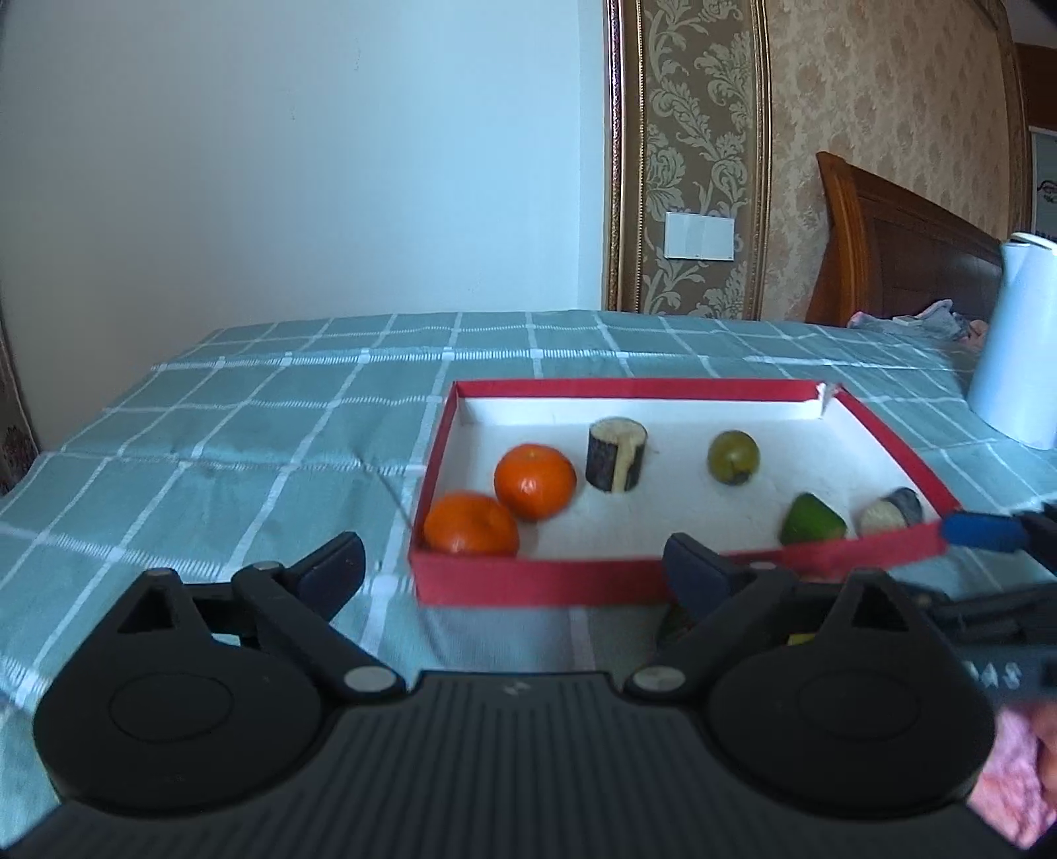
Comparing the red box located at <816, 437> with the green round fruit located at <732, 454>, the object at greater depth is the red box.
From the viewpoint of this photo, the dark cut cylinder located at <614, 439> is 272 millimetres away.
The dark cut cylinder located at <614, 439> is approximately 32 millimetres in width.
